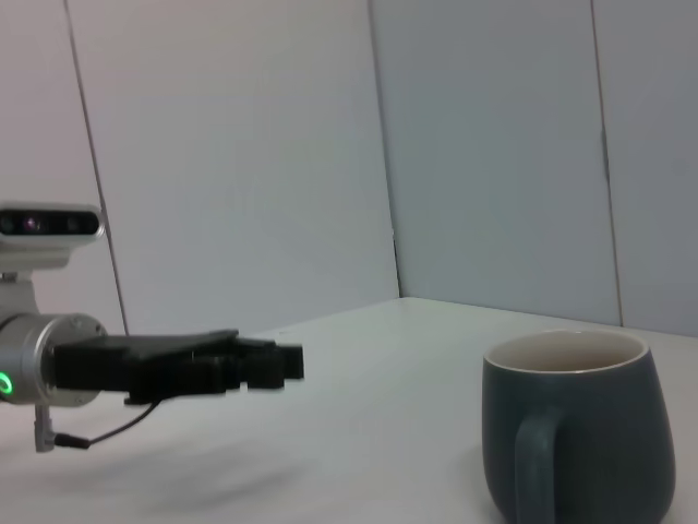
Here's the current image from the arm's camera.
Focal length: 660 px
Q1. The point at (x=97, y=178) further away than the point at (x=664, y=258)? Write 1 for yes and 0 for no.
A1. 1

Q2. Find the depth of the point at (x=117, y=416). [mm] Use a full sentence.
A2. The point at (x=117, y=416) appears at a camera distance of 623 mm.

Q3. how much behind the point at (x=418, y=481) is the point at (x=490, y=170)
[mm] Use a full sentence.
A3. The extra depth of the point at (x=490, y=170) over the point at (x=418, y=481) is 408 mm.

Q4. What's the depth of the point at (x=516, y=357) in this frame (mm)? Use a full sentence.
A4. The distance between the camera and the point at (x=516, y=357) comes out to 354 mm.

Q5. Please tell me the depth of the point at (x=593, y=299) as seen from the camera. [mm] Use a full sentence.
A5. From where the picture was taken, the point at (x=593, y=299) is about 724 mm away.

